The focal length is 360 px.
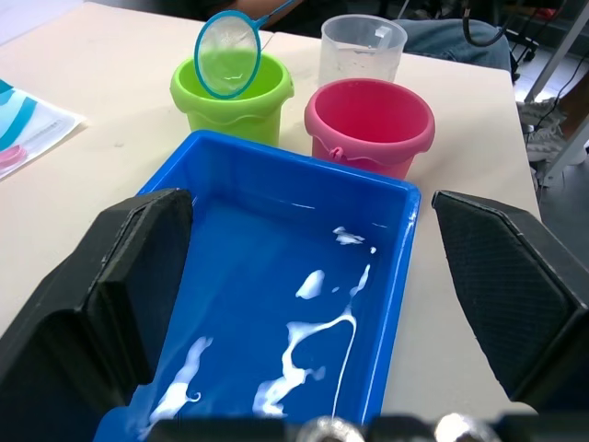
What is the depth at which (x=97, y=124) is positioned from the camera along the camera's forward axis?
1.472 feet

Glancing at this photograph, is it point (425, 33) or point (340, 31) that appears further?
point (425, 33)

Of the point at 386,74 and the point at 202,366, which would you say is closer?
the point at 202,366

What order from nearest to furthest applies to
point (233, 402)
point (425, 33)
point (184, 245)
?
point (184, 245) < point (233, 402) < point (425, 33)

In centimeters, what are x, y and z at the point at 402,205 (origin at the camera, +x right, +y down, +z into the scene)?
(8.3, -1.0, 27.6)

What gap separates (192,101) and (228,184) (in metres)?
0.083

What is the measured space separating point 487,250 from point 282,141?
1.182 feet

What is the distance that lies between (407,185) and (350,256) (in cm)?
7.7

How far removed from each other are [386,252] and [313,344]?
0.311ft

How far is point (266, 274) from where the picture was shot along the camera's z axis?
29.8 centimetres

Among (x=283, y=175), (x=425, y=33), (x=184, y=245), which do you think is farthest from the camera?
(x=425, y=33)

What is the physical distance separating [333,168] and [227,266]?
119 mm

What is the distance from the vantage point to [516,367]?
6.8cm

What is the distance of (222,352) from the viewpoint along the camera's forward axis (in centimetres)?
24.7

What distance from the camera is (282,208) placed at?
1.039 feet

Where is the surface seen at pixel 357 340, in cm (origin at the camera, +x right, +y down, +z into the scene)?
(4.6, 8.6, 25.7)

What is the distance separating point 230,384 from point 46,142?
37.1cm

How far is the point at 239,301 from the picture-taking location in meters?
0.278

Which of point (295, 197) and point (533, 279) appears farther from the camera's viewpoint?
point (295, 197)

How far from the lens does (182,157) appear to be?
0.943ft

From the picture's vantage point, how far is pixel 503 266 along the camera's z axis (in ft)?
0.230

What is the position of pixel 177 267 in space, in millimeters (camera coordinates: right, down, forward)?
(-27, 12, 86)

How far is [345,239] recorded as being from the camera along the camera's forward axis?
313mm
